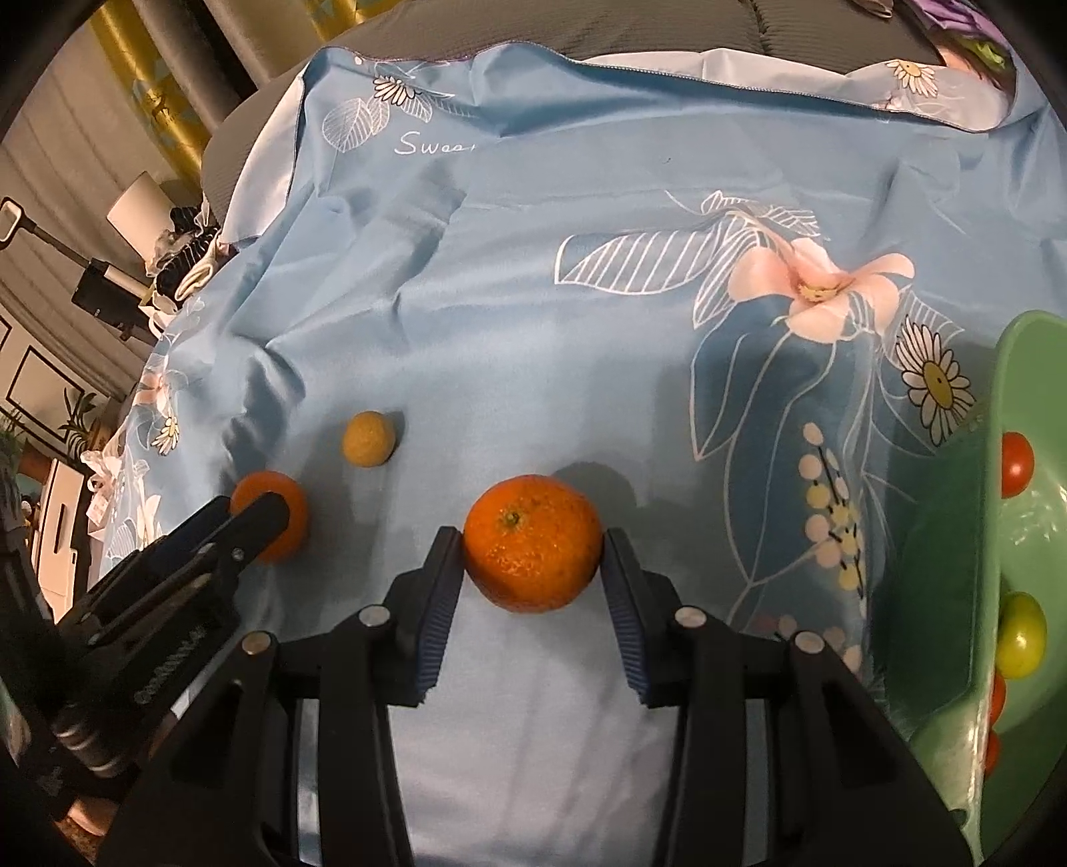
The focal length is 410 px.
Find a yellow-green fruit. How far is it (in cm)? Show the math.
Pixel: (368, 443)
Endpoints: (369, 411), (369, 467)
Size in pixels = 467 - 411 = 56 px
Actual size ≈ 2.5 cm
Depth = focal length * actual size / size in pixels = 410 * 2.5 / 56 = 18.3 cm
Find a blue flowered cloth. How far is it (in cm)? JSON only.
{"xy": [731, 311], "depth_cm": 14.7}
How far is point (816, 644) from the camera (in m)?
0.062
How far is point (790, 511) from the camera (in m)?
0.106
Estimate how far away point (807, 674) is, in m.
0.055
